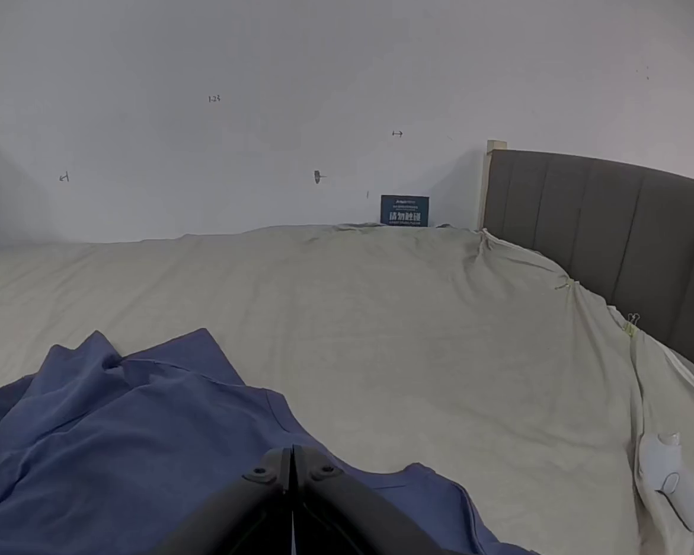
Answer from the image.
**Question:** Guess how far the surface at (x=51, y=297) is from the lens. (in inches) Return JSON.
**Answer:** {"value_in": 20.7}

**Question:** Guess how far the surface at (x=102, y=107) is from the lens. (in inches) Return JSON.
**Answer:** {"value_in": 35.3}

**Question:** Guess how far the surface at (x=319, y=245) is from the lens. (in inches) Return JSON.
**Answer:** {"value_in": 35.3}

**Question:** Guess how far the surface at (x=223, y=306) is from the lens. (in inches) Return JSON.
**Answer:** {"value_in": 21.1}

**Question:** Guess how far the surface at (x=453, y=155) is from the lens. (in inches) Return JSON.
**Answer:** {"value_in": 44.9}

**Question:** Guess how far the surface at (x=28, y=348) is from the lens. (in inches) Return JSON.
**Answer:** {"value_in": 14.1}

